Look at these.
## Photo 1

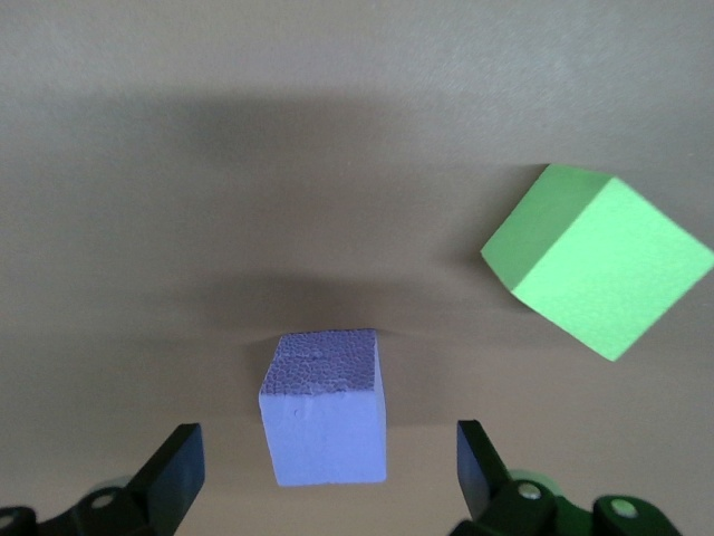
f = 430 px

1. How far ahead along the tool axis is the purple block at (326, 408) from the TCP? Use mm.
around 43 millimeters
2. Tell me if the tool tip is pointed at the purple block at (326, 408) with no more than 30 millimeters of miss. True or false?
true
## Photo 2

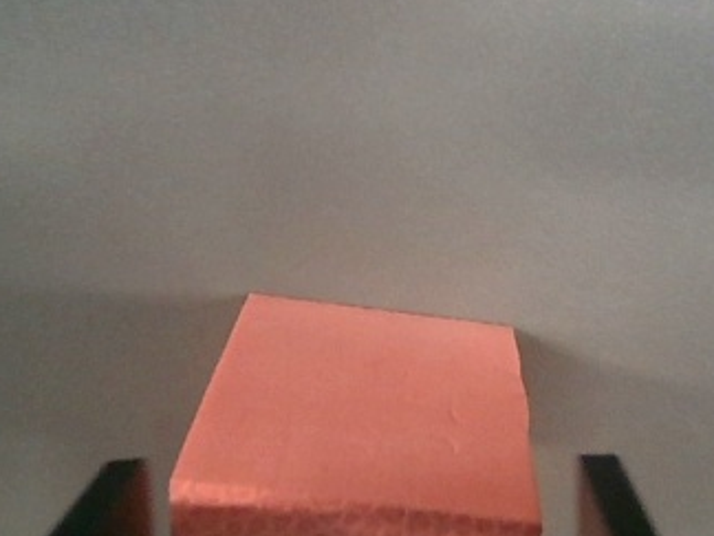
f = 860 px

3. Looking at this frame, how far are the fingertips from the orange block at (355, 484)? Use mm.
around 34 millimeters
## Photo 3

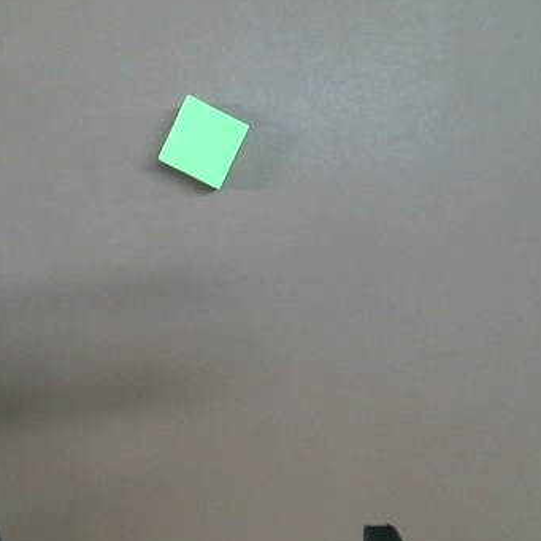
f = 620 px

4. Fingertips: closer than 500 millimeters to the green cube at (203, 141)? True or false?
true
